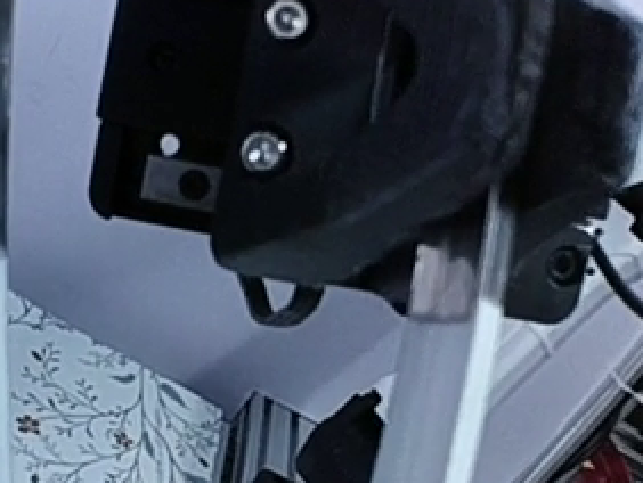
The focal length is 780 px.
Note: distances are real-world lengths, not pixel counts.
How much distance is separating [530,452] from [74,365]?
0.442 meters

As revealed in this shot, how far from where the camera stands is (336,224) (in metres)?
0.094

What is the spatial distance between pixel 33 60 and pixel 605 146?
61.2 cm

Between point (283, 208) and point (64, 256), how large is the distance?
587mm

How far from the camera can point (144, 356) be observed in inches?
26.94

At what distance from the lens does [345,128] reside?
0.115 metres

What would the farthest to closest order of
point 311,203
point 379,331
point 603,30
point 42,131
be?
point 379,331 > point 42,131 > point 311,203 > point 603,30

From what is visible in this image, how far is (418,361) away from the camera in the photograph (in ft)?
0.249

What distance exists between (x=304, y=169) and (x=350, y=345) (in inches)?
23.58

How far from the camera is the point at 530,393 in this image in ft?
2.336

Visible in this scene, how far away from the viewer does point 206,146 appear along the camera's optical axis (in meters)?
0.140

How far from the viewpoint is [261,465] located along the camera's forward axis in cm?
62.4

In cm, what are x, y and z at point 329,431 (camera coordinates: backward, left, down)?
(-47.1, -0.6, 11.7)

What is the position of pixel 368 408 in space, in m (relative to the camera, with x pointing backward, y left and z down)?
(-0.468, -0.030, 0.102)

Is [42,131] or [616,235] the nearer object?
[616,235]

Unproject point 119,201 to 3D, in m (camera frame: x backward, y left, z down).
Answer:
(-0.142, 0.038, -0.008)

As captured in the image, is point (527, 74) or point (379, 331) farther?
point (379, 331)

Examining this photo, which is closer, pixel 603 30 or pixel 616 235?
pixel 603 30

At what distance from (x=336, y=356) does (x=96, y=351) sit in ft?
0.713

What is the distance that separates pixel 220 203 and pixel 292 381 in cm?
60.5

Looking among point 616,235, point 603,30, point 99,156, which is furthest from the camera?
point 616,235

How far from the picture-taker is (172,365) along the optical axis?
2.254ft

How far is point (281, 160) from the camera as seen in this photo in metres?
0.119
